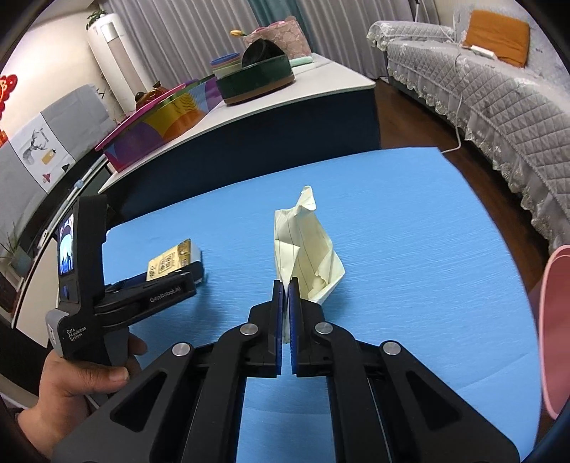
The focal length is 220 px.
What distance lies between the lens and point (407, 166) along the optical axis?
24.6 cm

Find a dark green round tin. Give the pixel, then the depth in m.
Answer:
(257, 82), 0.295 m

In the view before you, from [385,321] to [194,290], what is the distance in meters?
0.154

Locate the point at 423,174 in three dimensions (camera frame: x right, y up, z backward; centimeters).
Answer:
(17.4, 7.5, -22.9)

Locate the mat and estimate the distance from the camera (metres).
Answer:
(410, 232), 0.188 metres

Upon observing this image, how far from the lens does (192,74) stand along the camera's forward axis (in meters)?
1.575

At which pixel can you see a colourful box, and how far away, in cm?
(157,132), 31.0 cm

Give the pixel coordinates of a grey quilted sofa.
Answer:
(481, 96)

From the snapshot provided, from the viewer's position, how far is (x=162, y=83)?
1591 mm

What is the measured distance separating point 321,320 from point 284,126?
0.263 m

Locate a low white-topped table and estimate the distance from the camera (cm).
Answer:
(331, 82), 26.7 cm

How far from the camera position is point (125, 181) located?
0.350 meters

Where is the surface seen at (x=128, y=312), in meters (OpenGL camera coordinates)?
(-0.106, -0.054, -0.114)

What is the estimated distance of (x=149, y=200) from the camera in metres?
0.388

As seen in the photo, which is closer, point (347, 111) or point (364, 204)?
point (364, 204)

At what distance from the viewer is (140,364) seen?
0.582ft

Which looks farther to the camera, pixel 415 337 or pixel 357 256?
pixel 357 256

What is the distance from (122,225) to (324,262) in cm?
49.5

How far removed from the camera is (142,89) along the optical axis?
4.251ft

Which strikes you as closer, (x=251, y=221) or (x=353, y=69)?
(x=251, y=221)

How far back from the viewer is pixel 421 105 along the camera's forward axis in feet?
3.296

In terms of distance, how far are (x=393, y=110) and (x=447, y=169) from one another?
44.66 inches
